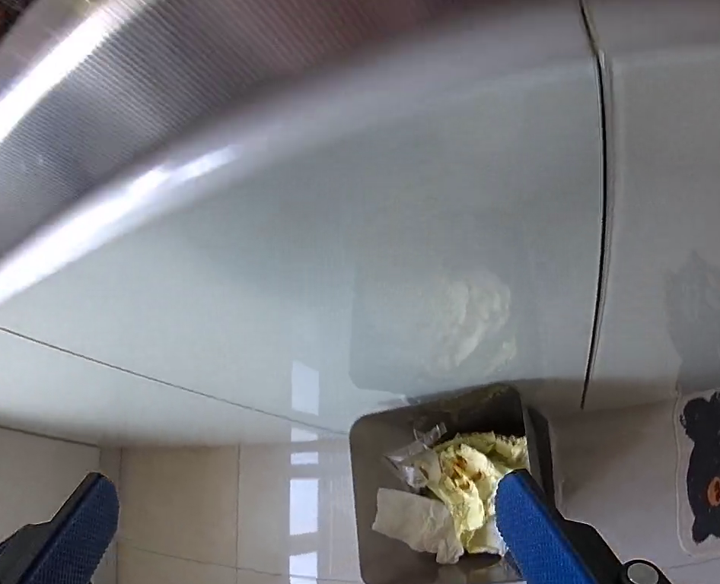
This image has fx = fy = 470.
In the comparison between point (x=186, y=551) and point (x=536, y=341), the closer to the camera is point (x=536, y=341).
Point (x=189, y=176) sits 154 mm from the camera.
In this photo, of point (x=695, y=350) and point (x=250, y=553), the one closer to the camera is point (x=695, y=350).
Seen from the camera, of point (x=258, y=419) and point (x=239, y=575) the further one is point (x=239, y=575).
The 3D distance between point (x=258, y=419) and point (x=250, y=553) comes to 463 mm.
Measured in 3D, the distance from point (x=186, y=551) to point (x=189, y=176) is 1075 mm.
